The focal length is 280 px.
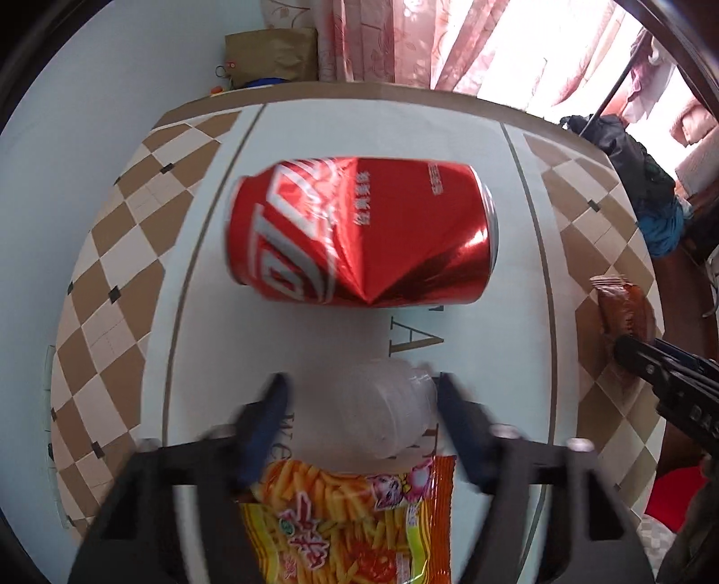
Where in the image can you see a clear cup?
(400, 413)

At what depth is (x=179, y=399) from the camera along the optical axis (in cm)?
12.0

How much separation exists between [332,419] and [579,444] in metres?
0.104

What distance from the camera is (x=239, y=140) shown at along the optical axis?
17.7 centimetres

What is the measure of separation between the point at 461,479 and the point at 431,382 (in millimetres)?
54

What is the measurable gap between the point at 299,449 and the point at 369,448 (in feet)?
0.109

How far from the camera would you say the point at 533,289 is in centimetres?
14.0

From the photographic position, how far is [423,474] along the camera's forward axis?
0.333 ft

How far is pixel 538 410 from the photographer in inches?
4.71

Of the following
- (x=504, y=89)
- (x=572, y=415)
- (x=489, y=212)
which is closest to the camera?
(x=489, y=212)

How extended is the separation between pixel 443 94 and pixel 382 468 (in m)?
0.298

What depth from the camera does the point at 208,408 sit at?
0.120m

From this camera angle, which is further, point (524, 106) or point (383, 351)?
point (524, 106)

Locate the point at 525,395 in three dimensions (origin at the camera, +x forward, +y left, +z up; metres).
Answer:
(0.122, -0.087, -0.049)

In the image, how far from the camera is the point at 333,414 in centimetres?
12.1

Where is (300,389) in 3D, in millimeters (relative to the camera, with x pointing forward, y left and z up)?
(124, 29, -40)

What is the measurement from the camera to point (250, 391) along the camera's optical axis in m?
0.124

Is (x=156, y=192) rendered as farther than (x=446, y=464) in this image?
Yes
